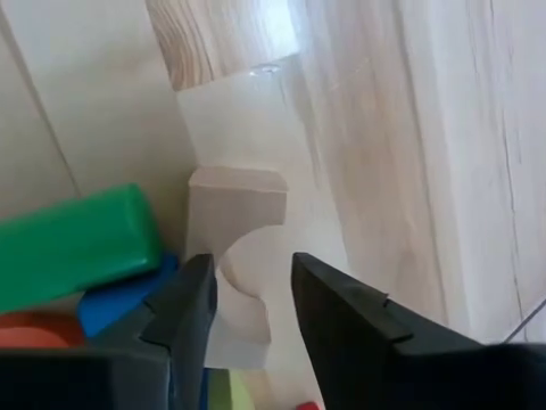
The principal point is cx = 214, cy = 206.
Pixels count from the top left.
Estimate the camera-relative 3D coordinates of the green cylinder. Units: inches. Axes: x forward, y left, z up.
(4.4, 2.0, -0.5)

